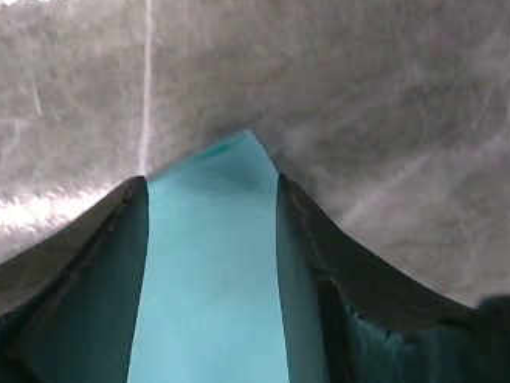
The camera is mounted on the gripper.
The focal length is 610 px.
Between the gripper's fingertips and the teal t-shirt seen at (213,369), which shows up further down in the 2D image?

the teal t-shirt seen at (213,369)

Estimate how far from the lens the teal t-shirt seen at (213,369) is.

19.4 centimeters

